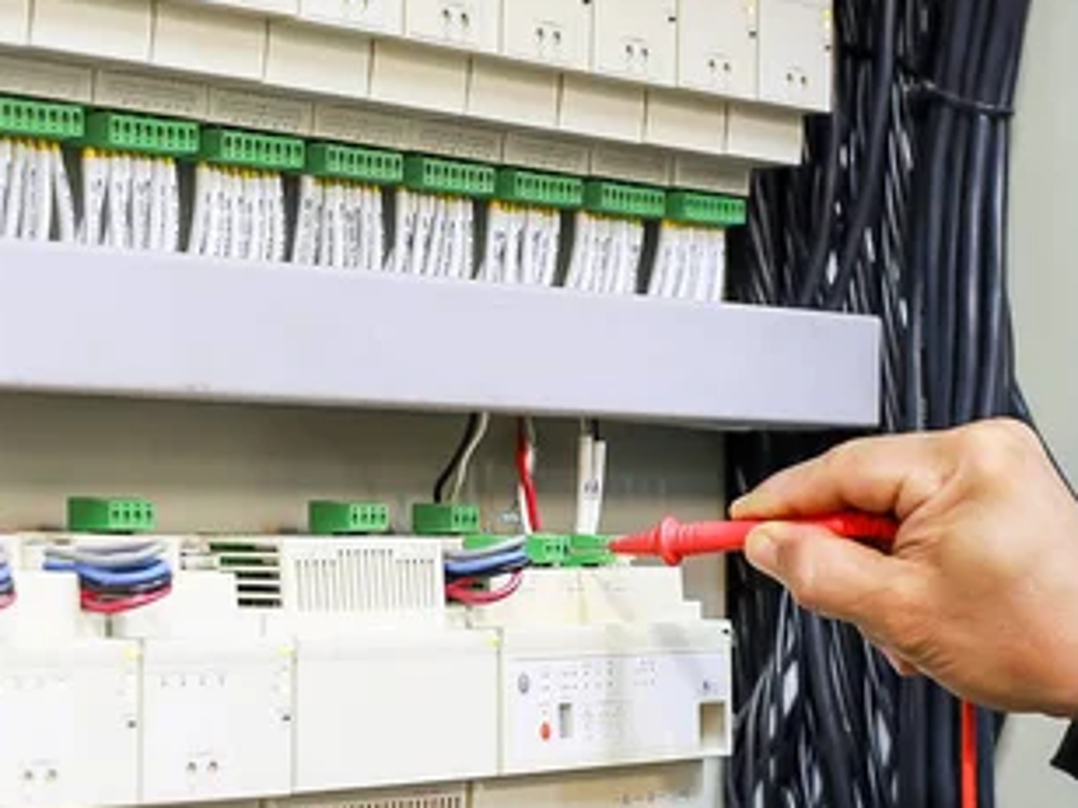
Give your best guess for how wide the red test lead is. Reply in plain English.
The real width of the red test lead is roughly 0.01m.

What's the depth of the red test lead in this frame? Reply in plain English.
The range from the camera to the red test lead is 1.32m.

